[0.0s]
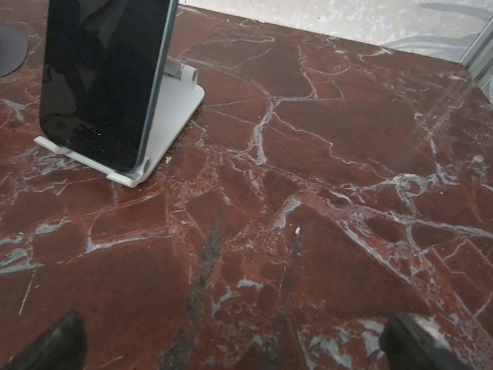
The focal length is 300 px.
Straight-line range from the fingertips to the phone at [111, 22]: fifteen centimetres.
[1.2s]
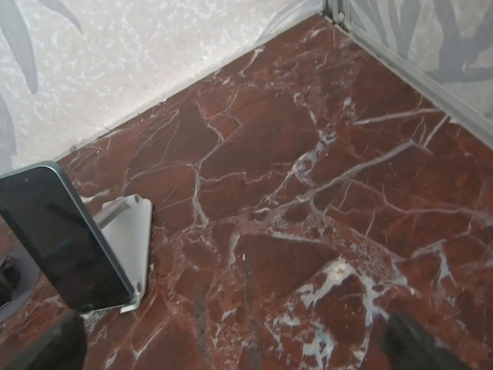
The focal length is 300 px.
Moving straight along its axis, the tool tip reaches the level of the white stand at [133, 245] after nineteen centimetres.
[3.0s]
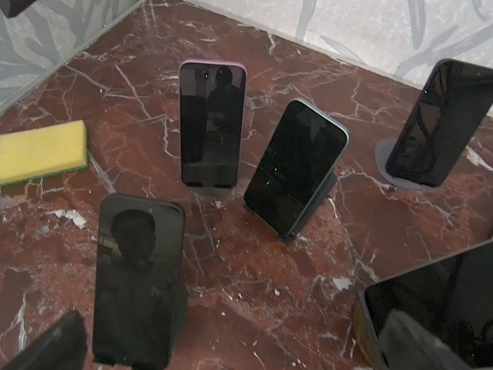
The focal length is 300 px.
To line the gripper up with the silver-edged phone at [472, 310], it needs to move eighteen centimetres to the right.
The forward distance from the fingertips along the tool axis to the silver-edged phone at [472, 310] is nine centimetres.
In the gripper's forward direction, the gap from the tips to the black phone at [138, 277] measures twelve centimetres.
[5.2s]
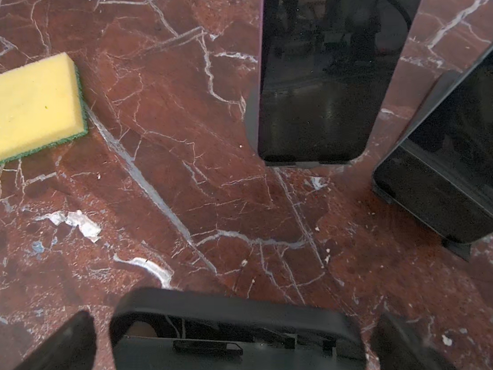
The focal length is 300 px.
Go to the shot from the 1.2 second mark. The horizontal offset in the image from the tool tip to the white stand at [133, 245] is ten centimetres to the left.
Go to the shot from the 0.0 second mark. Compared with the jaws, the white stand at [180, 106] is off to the left.
